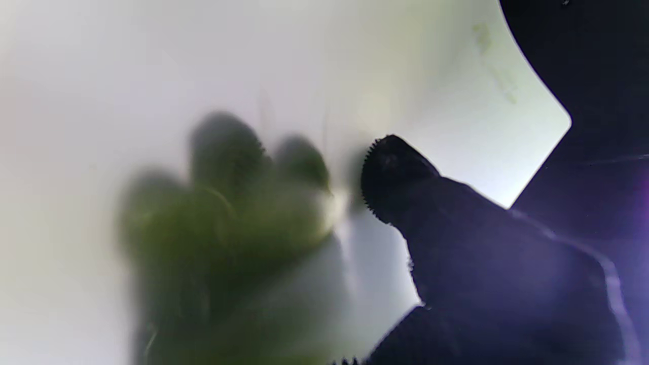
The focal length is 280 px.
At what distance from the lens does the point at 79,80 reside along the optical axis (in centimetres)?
6.2

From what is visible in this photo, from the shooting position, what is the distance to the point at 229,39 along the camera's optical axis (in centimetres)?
7.6

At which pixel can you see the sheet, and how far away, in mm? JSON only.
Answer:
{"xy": [203, 76], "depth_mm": 74}

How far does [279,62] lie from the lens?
0.09m

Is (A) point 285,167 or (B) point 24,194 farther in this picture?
(A) point 285,167

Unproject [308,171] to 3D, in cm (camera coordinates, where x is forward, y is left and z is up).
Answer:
(9.7, 0.3, 0.5)

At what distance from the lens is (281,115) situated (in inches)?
3.45

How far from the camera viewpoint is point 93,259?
6.8cm

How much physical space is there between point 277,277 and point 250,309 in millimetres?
13

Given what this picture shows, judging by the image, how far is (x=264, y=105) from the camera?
3.33 inches

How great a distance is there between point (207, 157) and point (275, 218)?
0.095ft

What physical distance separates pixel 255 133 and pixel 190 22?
32 millimetres

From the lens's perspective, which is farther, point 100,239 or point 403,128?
point 403,128

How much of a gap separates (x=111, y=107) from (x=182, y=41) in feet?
0.08

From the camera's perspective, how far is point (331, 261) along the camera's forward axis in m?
0.11

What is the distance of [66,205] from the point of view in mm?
64

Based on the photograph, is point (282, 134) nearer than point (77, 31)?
No

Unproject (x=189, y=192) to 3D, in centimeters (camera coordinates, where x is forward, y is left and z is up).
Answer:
(7.7, 3.6, -0.2)
